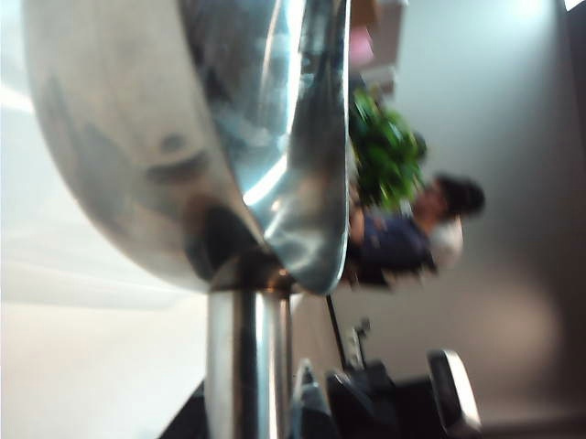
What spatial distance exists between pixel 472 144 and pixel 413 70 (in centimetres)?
79.9

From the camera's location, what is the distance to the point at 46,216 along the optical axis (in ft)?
0.835

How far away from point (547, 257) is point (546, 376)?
1.291 meters

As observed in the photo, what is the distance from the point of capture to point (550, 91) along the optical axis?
324.0 centimetres

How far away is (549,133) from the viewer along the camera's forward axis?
3.364 m

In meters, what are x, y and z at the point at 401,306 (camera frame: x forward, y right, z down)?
(4.183, 1.030, 0.864)

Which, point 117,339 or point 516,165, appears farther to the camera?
point 516,165

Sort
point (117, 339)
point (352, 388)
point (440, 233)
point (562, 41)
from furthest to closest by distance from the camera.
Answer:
point (562, 41)
point (440, 233)
point (352, 388)
point (117, 339)

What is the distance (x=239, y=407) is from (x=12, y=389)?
8.05 inches

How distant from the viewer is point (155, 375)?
33.6 centimetres

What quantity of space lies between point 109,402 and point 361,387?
21.0 cm

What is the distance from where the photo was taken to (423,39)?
3.271 metres

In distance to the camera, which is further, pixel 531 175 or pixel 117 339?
pixel 531 175

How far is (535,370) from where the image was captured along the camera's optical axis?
13.445ft

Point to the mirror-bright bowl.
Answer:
(183,137)

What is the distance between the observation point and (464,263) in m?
3.882

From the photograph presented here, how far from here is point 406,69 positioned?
3374mm

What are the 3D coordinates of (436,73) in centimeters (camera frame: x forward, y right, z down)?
(333.8, 109.8, -118.7)
